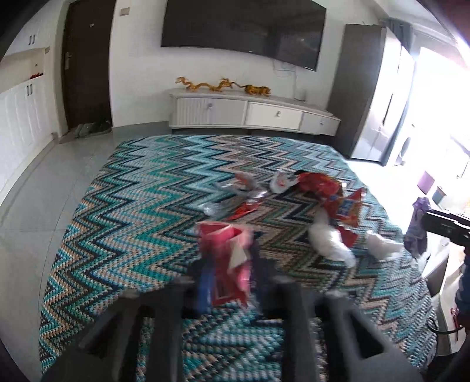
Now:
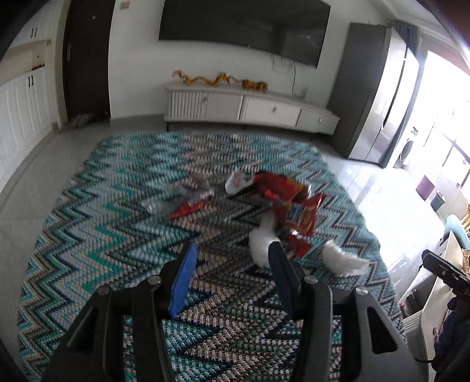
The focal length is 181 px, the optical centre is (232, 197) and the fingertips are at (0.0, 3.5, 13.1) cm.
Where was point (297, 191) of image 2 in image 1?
[338, 188]
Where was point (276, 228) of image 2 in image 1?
[330, 222]
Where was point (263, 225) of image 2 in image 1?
[320, 220]
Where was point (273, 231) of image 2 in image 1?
[330, 224]
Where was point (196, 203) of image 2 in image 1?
[255, 202]
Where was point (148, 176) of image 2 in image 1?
[188, 177]
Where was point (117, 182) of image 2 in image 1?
[152, 185]
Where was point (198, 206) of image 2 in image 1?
[256, 206]
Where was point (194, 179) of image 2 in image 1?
[240, 180]
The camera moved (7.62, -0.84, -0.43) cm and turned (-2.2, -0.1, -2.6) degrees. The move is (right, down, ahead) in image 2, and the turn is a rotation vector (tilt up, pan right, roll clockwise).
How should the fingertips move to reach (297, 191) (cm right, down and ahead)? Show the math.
Same point in image 1: (338, 188)
Lens distortion: too large to triangulate
Depth ≈ 27.1 cm
Right of the camera ≈ 10.2 cm
Down from the camera ≈ -1.0 cm
Offset = (right, down, depth) - fingertips = (10.2, -1.0, 27.1) - (0.0, 3.5, 13.1) = (10.2, -4.5, 14.0) cm
If I closed now, would that point be between the fingertips? no
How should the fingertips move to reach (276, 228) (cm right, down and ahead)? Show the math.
Same point in image 1: (330, 222)
Lens distortion: too large to triangulate
Depth ≈ 22.9 cm
Right of the camera ≈ 5.7 cm
Down from the camera ≈ 4.0 cm
Offset = (right, down, depth) - fingertips = (5.7, 4.0, 22.9) - (0.0, 3.5, 13.1) = (5.7, 0.5, 9.8) cm
If I closed now, would that point be between the fingertips? no
